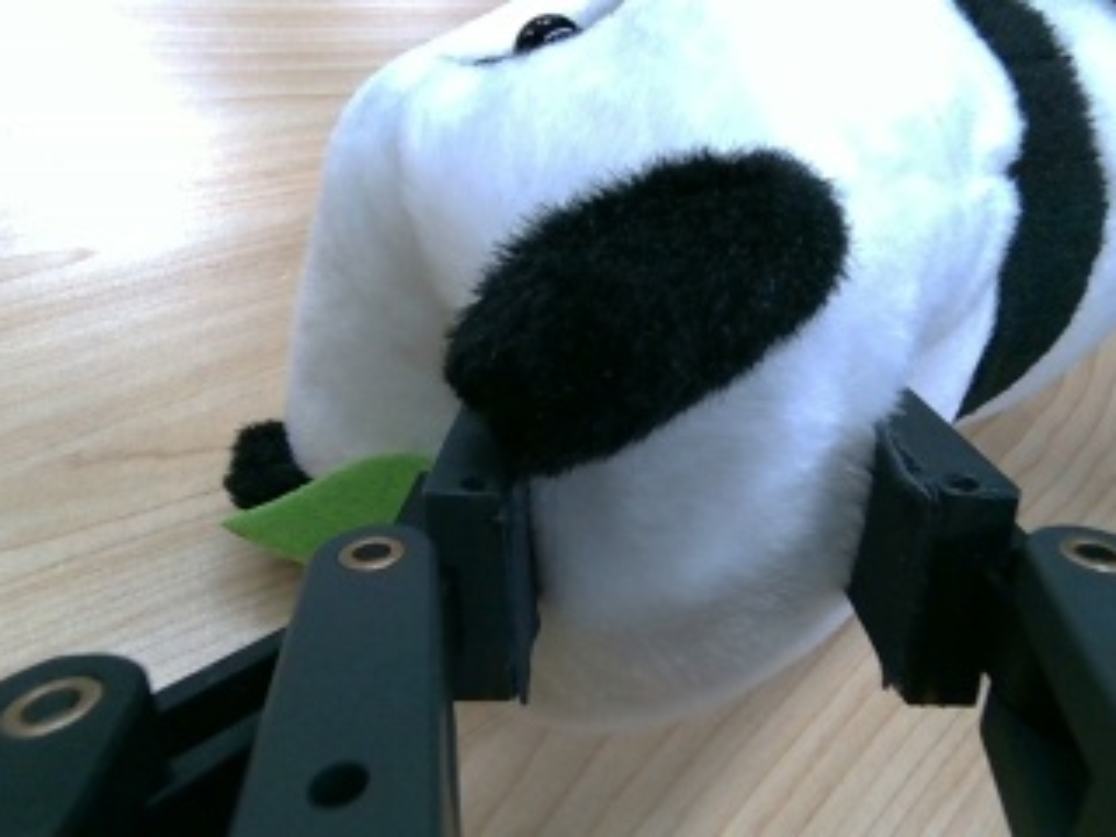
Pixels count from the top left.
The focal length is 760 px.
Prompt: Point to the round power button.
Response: I can't spot any round power button.

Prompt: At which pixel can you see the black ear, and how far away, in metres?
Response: [643, 308], 0.092 meters

